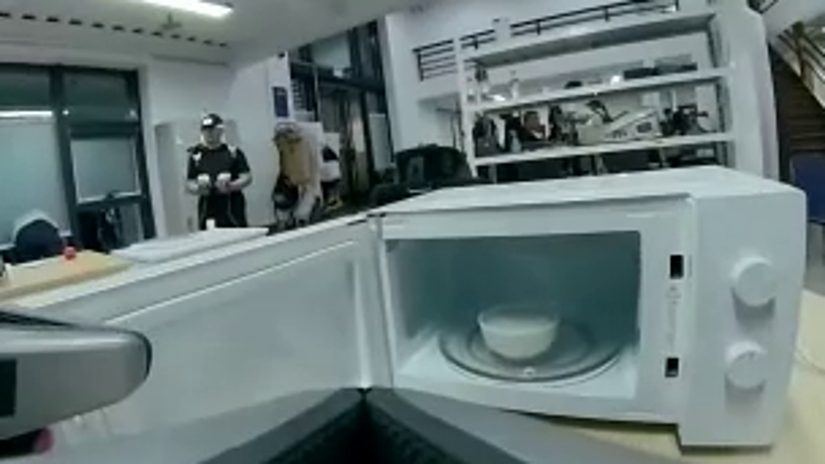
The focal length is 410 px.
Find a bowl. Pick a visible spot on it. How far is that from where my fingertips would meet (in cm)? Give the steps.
Where the fingertips would meet: at (344, 383), depth ≈ 10.7 cm
Bowl: at (519, 335), depth ≈ 46.9 cm
Ahead = object depth - fingertip depth = 46.9 - 10.7 = 36.2 cm
Right of the fingertips ≈ 18.8 cm
Down from the fingertips ≈ 12.4 cm
Straight-line distance = √(ahead² + right² + down²) = √(36.2² + 18.8² + 12.4²) = 42.6 cm
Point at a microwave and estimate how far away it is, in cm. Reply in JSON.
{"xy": [652, 291], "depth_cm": 34.6}
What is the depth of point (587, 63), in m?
3.07
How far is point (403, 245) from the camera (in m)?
0.54
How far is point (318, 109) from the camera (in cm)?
538.0
